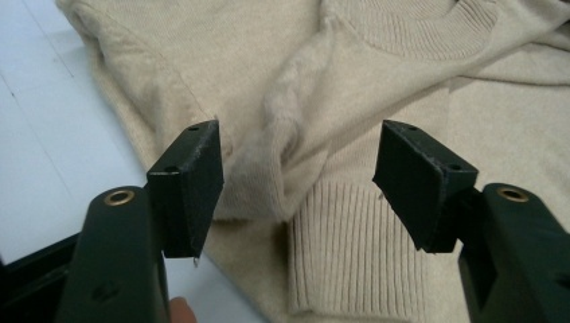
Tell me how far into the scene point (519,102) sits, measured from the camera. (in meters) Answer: 0.234 meters
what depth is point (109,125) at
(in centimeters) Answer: 16.5 centimeters
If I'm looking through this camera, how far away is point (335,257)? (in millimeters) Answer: 145 millimeters
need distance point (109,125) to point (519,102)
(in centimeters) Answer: 29.9 centimeters
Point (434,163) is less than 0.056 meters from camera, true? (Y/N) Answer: N
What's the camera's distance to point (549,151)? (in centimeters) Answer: 20.9 centimeters
